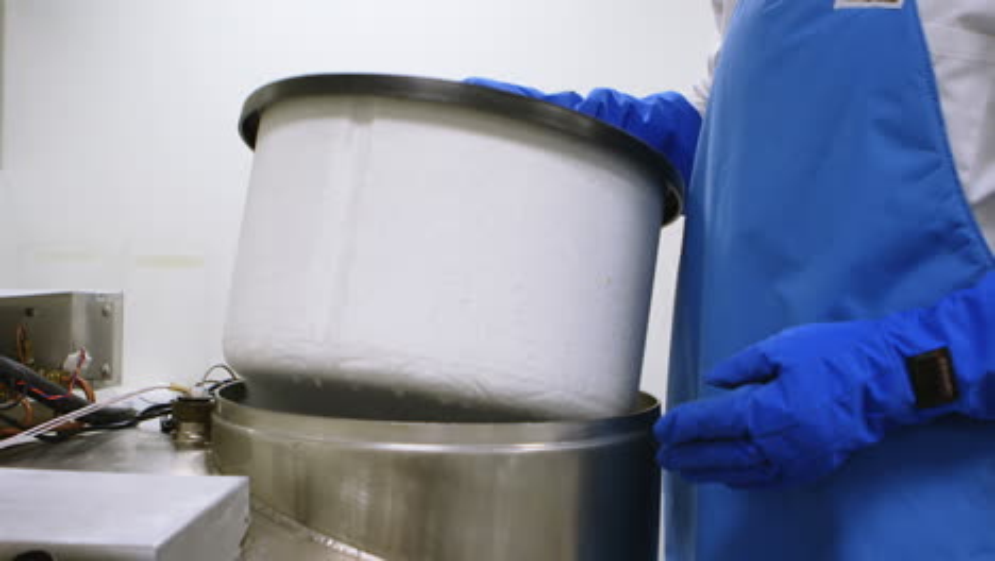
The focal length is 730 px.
the metal lid actual length (centimeters) = 40.0
the metal lid z distance from camera (centimeters) = 66.8
